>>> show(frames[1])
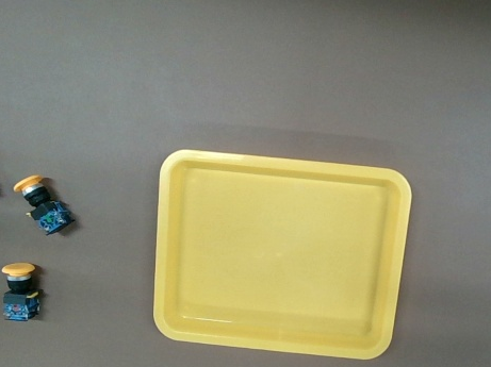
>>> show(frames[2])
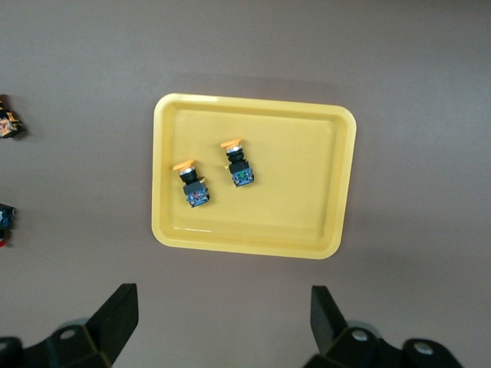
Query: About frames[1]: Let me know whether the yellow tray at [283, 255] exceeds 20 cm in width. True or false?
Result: true
